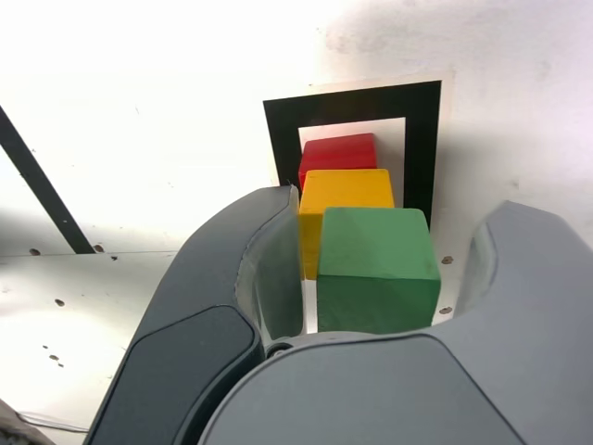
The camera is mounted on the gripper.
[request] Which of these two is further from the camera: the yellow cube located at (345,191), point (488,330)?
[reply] The yellow cube located at (345,191)
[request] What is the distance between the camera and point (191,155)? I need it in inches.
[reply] 9.2 inches
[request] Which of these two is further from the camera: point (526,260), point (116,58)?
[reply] Point (116,58)
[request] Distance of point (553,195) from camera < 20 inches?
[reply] Yes
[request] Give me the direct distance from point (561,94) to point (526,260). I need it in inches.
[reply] 6.3 inches
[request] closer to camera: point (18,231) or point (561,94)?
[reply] Point (561,94)
